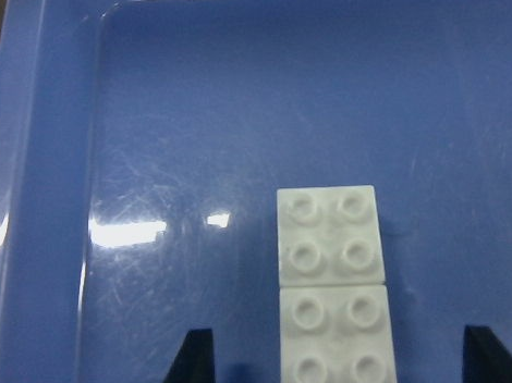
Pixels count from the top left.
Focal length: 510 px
Operator: From the tips of the fingers, how far is it to the block at (337, 353) in m? Reply in plain English.
Robot: Approximately 0.018 m.
Operator: If I wanted my jaws lined up with the blue tray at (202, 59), how far would I slide sideways in m? Reply in plain English.
Robot: About 0.053 m to the left, I think.
Operator: Is the gripper going to be short of the blue tray even after moving 0.03 m in the direction it points? Write 1 for yes and 0 for no.
Robot: 1
